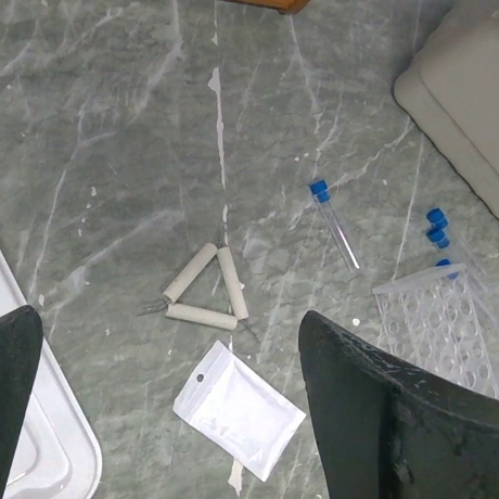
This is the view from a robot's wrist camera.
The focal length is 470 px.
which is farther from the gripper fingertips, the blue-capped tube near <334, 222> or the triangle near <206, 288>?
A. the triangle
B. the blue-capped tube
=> B
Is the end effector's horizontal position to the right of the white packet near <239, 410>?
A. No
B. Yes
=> A
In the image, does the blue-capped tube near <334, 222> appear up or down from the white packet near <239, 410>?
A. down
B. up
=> B
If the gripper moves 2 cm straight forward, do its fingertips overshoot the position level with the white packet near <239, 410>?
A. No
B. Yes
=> A
